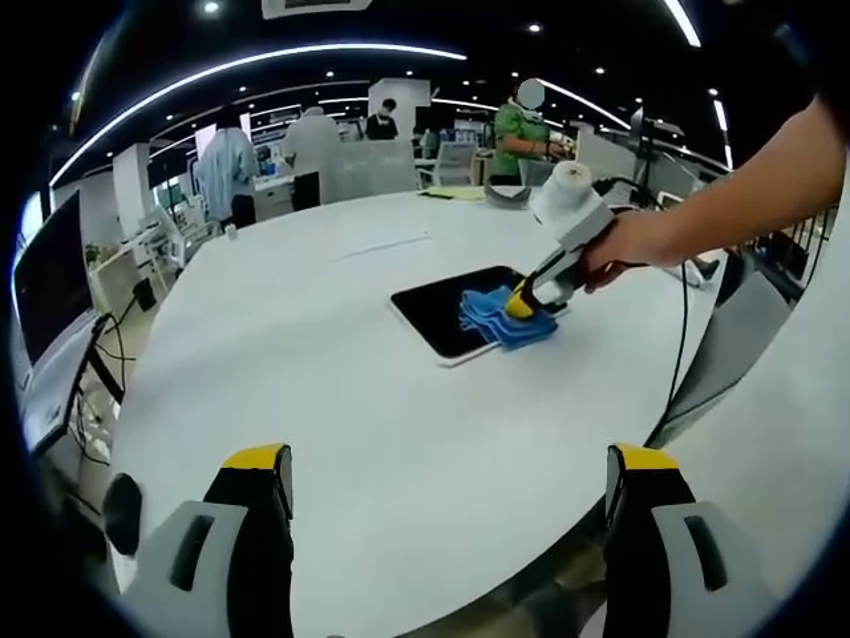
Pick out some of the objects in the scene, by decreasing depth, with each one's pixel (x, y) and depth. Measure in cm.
- black monitor: [436, 117], 388.9 cm
- gray office chair: [453, 166], 264.3 cm
- yellow paper: [462, 193], 110.6 cm
- black tablet: [432, 310], 39.3 cm

